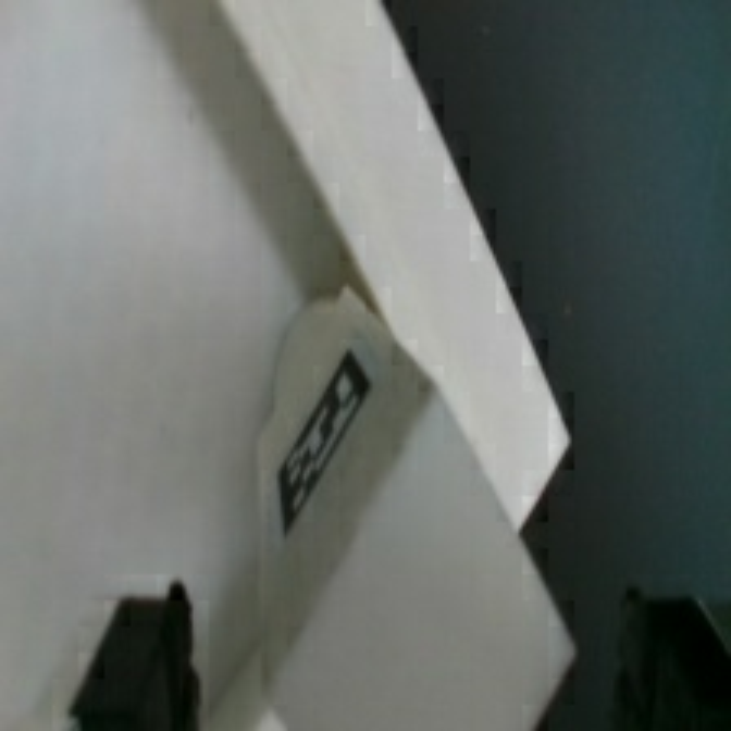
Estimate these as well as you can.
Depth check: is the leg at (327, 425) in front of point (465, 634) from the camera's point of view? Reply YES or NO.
NO
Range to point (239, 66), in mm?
about 141 mm
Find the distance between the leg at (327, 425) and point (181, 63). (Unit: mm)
about 78 mm
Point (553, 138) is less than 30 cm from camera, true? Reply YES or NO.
YES
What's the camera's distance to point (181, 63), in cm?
about 13.9 cm
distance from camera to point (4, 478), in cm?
about 14.1 cm
